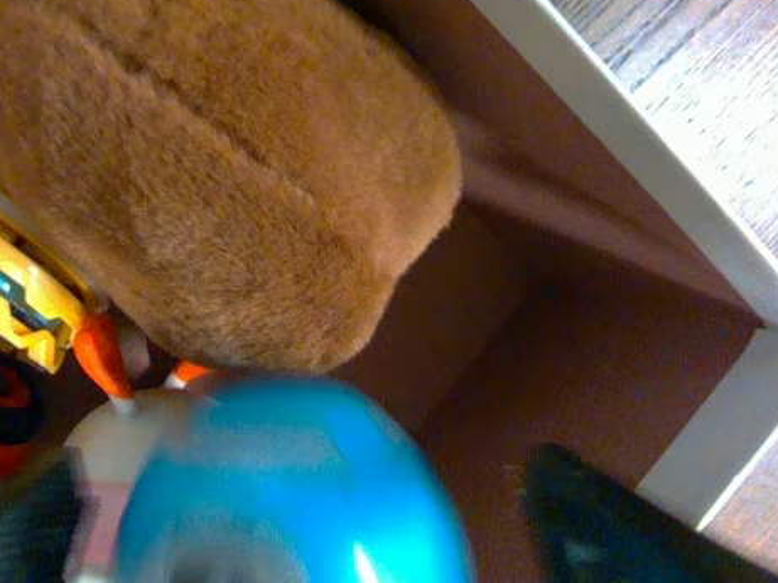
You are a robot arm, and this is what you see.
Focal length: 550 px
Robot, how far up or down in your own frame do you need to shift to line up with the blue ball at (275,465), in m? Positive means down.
-0.012
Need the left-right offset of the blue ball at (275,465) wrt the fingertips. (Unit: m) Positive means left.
0.004
